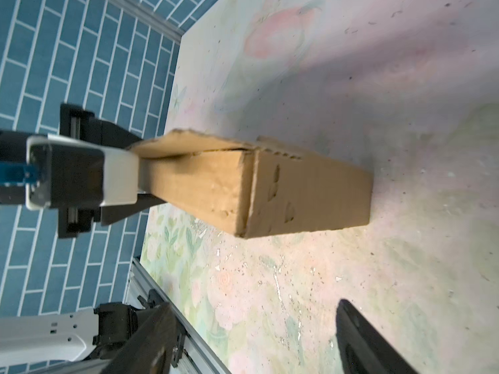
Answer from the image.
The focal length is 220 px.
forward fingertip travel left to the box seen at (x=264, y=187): 2.1 in
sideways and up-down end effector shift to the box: 0.4 in right; 1.1 in up
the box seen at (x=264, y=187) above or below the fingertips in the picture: above
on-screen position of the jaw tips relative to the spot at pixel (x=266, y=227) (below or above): below
